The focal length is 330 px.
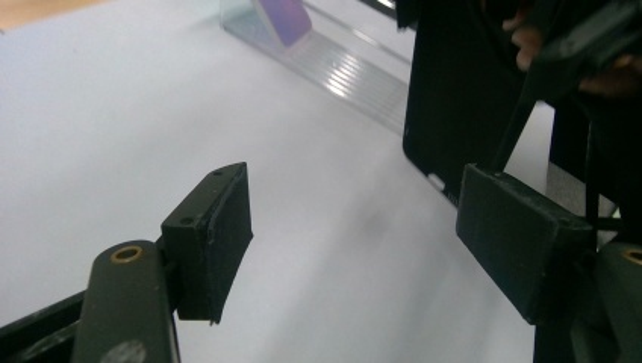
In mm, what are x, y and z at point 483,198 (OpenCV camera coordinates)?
(47, 5, 94)

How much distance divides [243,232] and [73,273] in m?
0.154

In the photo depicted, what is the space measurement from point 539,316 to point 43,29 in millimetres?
406

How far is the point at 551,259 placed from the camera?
0.233ft

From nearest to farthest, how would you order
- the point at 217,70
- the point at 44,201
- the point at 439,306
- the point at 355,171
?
the point at 44,201 → the point at 439,306 → the point at 355,171 → the point at 217,70

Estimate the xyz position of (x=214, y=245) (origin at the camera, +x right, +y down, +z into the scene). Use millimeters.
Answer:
(-24, 14, 74)

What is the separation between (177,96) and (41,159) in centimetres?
11.1

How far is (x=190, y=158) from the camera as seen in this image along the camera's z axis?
0.841 ft

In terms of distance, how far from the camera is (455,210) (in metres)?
0.302

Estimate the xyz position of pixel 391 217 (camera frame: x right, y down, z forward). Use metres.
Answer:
(0.059, 0.030, 0.277)

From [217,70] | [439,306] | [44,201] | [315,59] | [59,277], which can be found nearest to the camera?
[59,277]

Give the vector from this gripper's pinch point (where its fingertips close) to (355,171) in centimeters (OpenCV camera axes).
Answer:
(2.0, -1.1, 18.3)

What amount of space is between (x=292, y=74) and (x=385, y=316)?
0.253m

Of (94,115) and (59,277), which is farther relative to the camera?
(94,115)

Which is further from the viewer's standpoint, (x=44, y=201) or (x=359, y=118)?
(x=359, y=118)

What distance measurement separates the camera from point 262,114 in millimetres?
305

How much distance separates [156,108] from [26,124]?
8.7cm

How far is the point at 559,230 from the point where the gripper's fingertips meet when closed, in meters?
0.059

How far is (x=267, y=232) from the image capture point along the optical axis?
23.8cm

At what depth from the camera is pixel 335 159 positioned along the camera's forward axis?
29.7cm

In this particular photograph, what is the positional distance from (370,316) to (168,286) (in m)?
0.183

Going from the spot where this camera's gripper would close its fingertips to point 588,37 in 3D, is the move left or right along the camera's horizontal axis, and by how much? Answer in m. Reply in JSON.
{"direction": "right", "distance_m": 0.085}

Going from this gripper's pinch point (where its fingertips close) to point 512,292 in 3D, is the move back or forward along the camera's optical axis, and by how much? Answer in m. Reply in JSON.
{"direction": "back", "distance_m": 0.030}

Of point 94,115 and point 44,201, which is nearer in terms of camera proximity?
point 44,201

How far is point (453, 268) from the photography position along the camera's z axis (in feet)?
0.871

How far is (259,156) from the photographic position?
0.904 ft

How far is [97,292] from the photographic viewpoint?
0.187 ft
